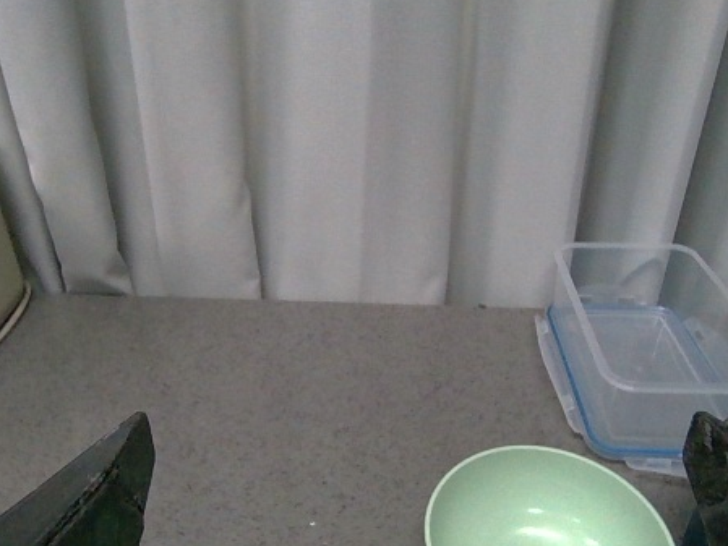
**Question:** I need to know: is the pale curtain at (321,83) over 70 centimetres from the camera?
(1) No (2) Yes
**Answer:** 1

**Question:** What is the range offset of the surface at (487,222) behind the surface at (274,400)?
(1) 9.8 centimetres (2) 15.7 centimetres (3) 25.1 centimetres (4) 40.3 centimetres
**Answer:** 1

**Question:** How far is the surface at (351,73) from the pale curtain at (321,83)? (Unit: cm)
**Answer:** 2.7 centimetres.

